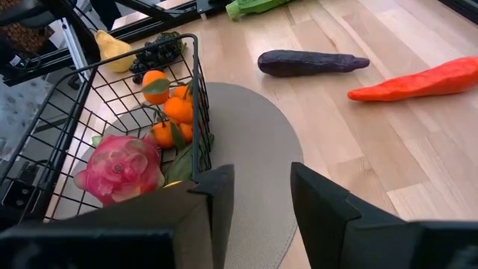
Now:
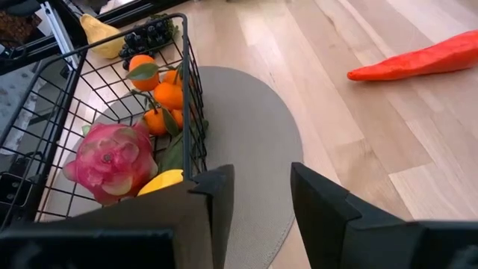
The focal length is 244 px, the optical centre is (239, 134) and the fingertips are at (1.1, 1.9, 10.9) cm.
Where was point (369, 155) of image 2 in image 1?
[368, 172]
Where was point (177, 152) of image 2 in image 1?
[183, 165]
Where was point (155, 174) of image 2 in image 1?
[162, 185]
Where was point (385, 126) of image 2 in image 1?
[384, 145]
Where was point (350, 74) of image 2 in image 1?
[351, 94]
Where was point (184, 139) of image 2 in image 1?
[194, 153]
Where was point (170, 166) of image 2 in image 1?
[177, 177]
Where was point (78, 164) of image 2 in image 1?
[90, 173]
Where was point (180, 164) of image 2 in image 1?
[186, 176]
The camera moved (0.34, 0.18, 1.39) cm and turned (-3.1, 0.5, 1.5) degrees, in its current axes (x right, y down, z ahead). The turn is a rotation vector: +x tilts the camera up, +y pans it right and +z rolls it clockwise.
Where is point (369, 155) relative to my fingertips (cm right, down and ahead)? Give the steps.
Match in image 1: (368, 172)
Lens distortion: small
With the camera's turn undone = (368, 172) rotated by (3.1, -0.5, -1.5) degrees = (365, 155)
Shift in x = 365 − 369 = -4 px, too small to triangulate
Depth ≈ 26.7 cm
Right of the camera ≈ 14.4 cm
Down from the camera ≈ 2.3 cm
From the fingertips = (right, down, depth) − fingertips = (14.4, 2.3, 26.7) − (1.1, 1.9, 10.9) = (13.3, 0.4, 15.8) cm
Between the fingers? no
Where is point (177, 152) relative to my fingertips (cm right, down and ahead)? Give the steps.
Match in image 1: (183, 165)
Lens distortion: small
With the camera's turn undone = (183, 165) rotated by (3.1, -0.5, -1.5) degrees = (182, 153)
Shift in x = 182 − 177 = 5 px, too small to triangulate
Depth ≈ 29.5 cm
Right of the camera = (x − centre x) × depth ÷ focal length = (177 − 239) × 29.5 ÷ 244 = -7.5 cm
Down from the camera = (y − centre y) × depth ÷ focal length = (152 − 134) × 29.5 ÷ 244 = 2.2 cm
From the fingertips = (right, down, depth) − fingertips = (-7.5, 2.2, 29.5) − (1.1, 1.9, 10.9) = (-8.6, 0.3, 18.6) cm
Between the fingers? no
